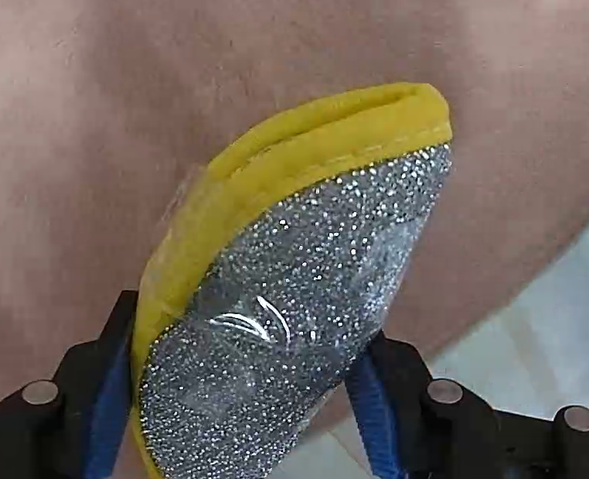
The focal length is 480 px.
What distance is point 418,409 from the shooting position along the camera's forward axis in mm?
81

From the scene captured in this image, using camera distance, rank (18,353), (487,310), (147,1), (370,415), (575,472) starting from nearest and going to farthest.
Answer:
(575,472) < (370,415) < (147,1) < (18,353) < (487,310)

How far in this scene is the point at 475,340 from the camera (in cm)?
18.2

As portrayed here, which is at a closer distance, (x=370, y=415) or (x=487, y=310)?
(x=370, y=415)

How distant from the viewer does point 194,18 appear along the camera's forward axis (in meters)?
0.133

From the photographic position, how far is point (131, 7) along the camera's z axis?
0.129m

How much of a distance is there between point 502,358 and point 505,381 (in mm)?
14

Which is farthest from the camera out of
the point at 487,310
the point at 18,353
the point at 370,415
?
the point at 487,310

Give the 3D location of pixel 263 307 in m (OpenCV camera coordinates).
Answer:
(-0.005, 0.012, 0.084)

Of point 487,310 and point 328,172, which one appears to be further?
point 487,310

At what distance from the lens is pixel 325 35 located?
0.140 metres

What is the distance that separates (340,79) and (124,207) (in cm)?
8.2

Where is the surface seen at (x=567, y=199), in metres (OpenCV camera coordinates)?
(0.112, -0.013, 0.171)

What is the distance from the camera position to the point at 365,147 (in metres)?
0.077

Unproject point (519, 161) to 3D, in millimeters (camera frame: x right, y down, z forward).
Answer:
(85, -26, 162)

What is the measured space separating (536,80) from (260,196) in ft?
0.437

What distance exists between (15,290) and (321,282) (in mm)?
125

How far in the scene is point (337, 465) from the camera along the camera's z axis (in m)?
0.192

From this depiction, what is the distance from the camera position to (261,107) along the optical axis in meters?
0.144

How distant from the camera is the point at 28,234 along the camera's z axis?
0.145 metres

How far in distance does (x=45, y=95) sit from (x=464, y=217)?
151 millimetres

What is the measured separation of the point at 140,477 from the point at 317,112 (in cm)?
17.8
